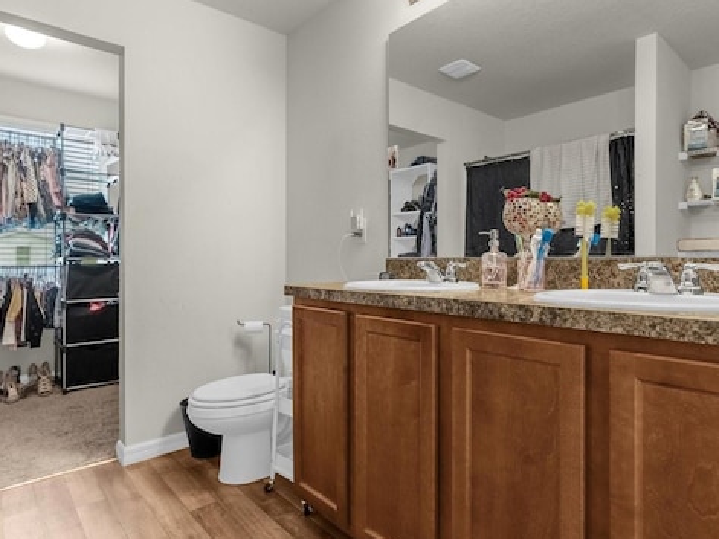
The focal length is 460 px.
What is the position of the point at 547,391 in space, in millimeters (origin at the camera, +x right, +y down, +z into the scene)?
(401, 259, 958)

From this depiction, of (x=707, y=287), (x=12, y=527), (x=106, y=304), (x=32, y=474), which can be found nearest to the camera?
(x=707, y=287)

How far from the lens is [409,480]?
131 cm

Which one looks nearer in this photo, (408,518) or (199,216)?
(408,518)

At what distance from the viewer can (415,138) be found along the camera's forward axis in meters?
2.11

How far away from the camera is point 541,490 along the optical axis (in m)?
0.98

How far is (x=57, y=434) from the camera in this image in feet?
9.26

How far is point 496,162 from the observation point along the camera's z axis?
1.79 m

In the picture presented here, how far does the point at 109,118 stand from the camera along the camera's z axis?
426cm

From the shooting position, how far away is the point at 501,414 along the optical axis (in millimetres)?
1050

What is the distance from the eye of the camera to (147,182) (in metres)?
2.48

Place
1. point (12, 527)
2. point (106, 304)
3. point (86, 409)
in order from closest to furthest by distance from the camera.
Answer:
point (12, 527), point (86, 409), point (106, 304)

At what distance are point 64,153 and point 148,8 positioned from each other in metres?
2.06

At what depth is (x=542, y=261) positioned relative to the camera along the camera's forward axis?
1512mm

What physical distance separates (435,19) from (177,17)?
58.2 inches

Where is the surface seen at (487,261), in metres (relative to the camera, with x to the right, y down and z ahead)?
(0.48, -0.03, 1.69)

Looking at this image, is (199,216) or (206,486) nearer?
(206,486)

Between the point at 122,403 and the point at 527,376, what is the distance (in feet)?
7.16

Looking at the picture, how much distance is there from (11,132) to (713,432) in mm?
4719

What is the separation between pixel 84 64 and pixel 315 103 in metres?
1.94

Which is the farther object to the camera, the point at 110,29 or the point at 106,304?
the point at 106,304

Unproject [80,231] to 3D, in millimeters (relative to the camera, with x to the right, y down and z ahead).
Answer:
(-2225, -310, 3843)

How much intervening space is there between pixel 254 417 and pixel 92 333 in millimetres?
2347
